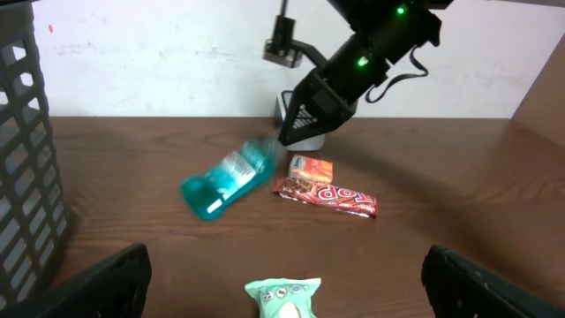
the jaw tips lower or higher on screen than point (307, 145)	lower
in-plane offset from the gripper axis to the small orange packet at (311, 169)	right 4.7 centimeters / down 16.9 centimeters
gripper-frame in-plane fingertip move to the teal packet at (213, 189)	left 10.1 centimeters / down 14.5 centimeters
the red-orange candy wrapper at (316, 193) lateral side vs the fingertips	right
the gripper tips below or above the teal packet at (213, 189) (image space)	below
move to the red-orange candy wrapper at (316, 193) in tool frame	right 5.2 centimeters / down 18.5 centimeters / forward 32.6 centimeters
